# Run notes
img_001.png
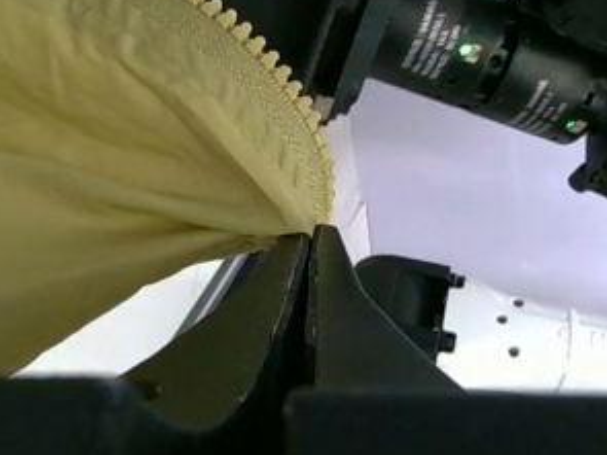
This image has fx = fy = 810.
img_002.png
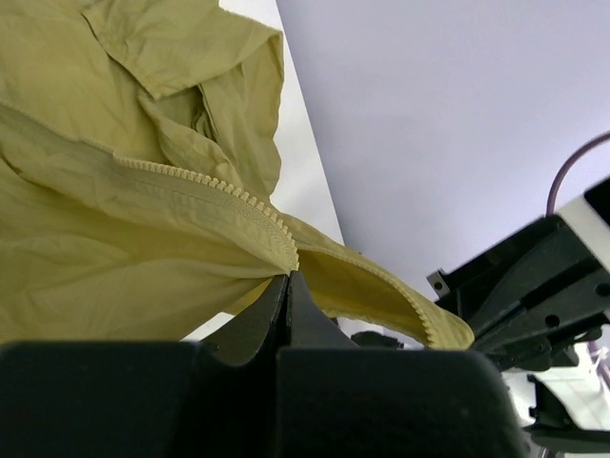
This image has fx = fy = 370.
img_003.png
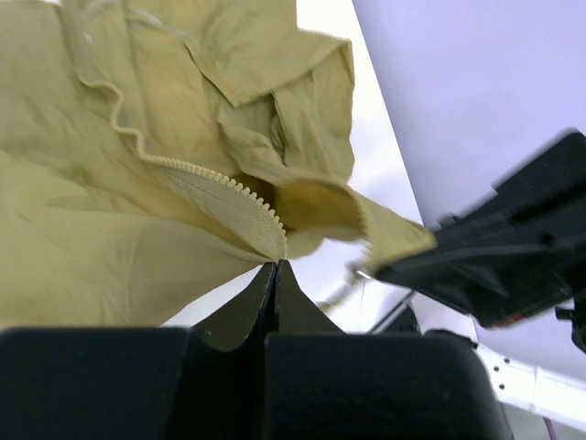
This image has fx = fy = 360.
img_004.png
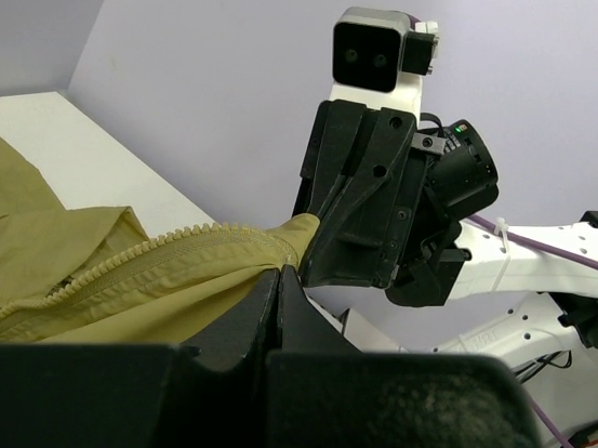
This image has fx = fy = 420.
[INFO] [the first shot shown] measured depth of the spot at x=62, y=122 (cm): 16
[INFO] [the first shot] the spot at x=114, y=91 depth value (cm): 15
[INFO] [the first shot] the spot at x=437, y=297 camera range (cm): 52
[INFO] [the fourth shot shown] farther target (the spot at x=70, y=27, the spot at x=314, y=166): spot at x=70, y=27
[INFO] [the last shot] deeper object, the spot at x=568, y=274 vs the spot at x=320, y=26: spot at x=320, y=26
